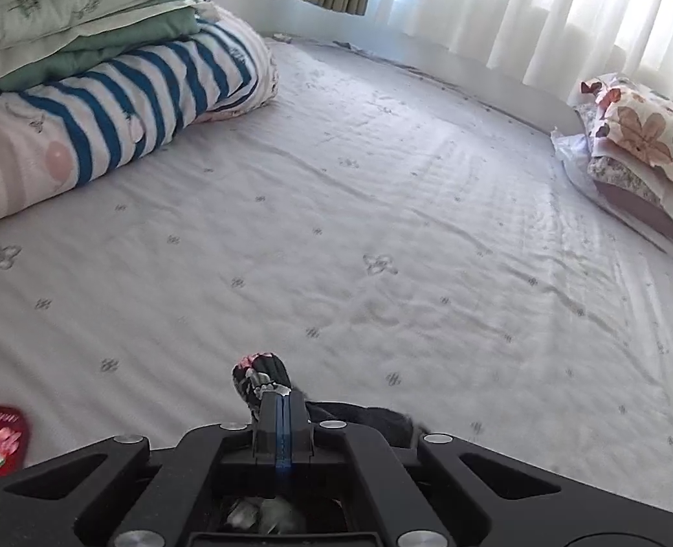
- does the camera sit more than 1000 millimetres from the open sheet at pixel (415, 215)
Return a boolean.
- false
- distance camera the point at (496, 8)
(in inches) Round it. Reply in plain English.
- Seen from the camera, the point at (496, 8) lies at a depth of 53 inches.
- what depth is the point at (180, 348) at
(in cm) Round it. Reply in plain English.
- The point at (180, 348) lies at roughly 35 centimetres from the camera.
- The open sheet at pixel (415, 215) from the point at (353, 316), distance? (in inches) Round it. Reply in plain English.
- The open sheet at pixel (415, 215) and the point at (353, 316) are 10 inches apart.
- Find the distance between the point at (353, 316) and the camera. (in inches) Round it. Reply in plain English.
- The point at (353, 316) sits 18 inches from the camera.
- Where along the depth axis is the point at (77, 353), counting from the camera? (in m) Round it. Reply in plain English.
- From the viewpoint of this photo, the point at (77, 353) is 0.31 metres away.
